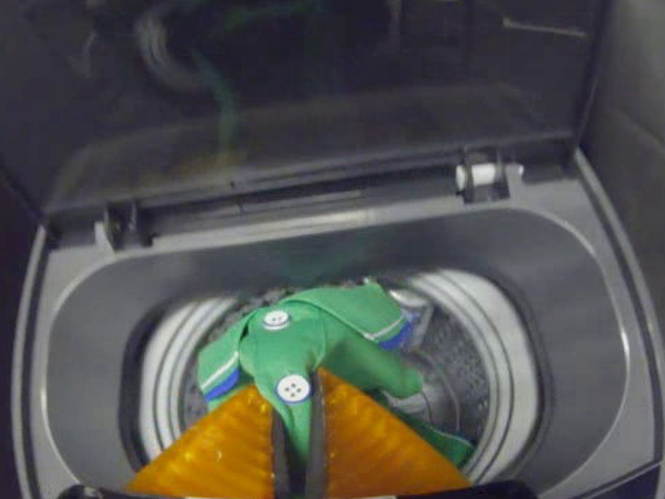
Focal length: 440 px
dist the spot at pixel x=524, y=396 to the washing machine at x=620, y=348? 2.8 inches
Find the distance between the washing machine at x=620, y=348 and the camera. 7.0 inches
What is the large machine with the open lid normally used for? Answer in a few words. washing clothes
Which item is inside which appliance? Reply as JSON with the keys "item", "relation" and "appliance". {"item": "green garment", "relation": "in", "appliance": "washing machine"}
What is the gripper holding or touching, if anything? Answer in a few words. a green piece of clothing
